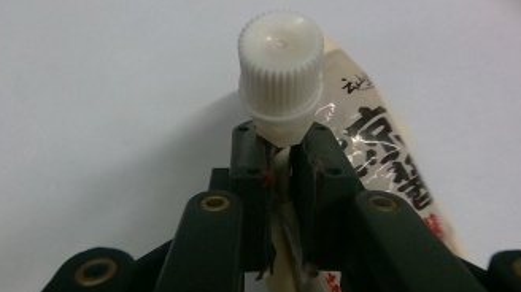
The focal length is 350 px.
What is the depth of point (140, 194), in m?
0.14
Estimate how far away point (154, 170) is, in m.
0.14
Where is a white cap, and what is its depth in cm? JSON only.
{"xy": [280, 48], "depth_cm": 7.7}
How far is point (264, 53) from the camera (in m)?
0.08
